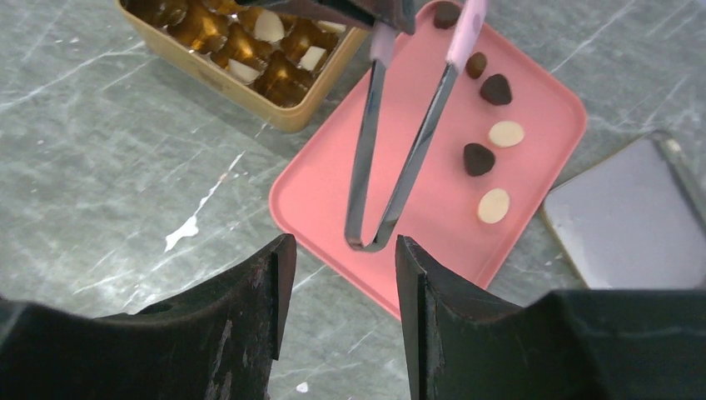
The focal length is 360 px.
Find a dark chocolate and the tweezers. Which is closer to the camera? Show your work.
Dark chocolate: at (496, 93), depth ≈ 37.5 cm
Tweezers: at (469, 24), depth ≈ 14.4 cm
Depths: 14.4 < 37.5
Closer: tweezers
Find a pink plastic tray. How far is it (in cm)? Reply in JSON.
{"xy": [469, 245], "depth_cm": 36.0}
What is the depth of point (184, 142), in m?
0.34
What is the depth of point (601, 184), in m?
0.39
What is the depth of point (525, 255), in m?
0.37
